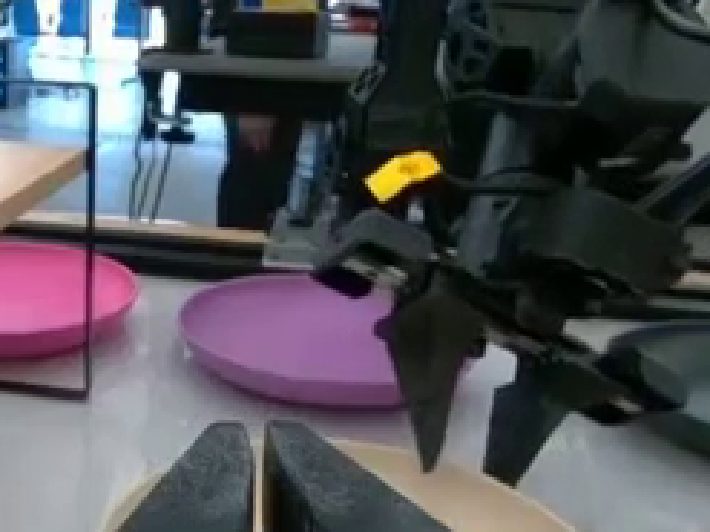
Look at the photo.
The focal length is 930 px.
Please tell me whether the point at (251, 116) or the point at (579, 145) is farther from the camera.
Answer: point at (251, 116)
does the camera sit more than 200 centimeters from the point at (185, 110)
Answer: no
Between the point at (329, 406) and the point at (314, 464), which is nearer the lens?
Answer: point at (314, 464)
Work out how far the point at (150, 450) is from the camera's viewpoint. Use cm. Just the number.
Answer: 48.1
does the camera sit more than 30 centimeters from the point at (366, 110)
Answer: yes
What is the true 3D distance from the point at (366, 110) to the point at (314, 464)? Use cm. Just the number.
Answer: 63.9
